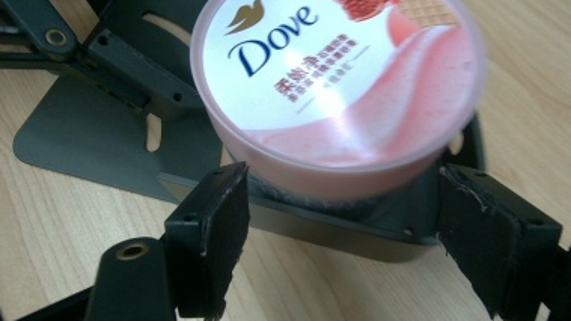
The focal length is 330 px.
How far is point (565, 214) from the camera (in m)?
0.163
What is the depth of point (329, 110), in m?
0.082
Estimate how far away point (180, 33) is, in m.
0.204
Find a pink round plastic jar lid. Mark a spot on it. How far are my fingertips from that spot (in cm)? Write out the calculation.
Where the fingertips would meet: pixel (337, 190), depth ≈ 11.2 cm
Pink round plastic jar lid: pixel (339, 73), depth ≈ 8.7 cm
Forward = object depth - fingertip depth = 8.7 - 11.2 = -2.5 cm
Right of the fingertips ≈ -0.1 cm
Down from the fingertips ≈ -3.3 cm
Distance = sqrt(forward^2 + right^2 + down^2) = sqrt((-2.5)^2 + (-0.1)^2 + (-3.3)^2) = 4.1 cm
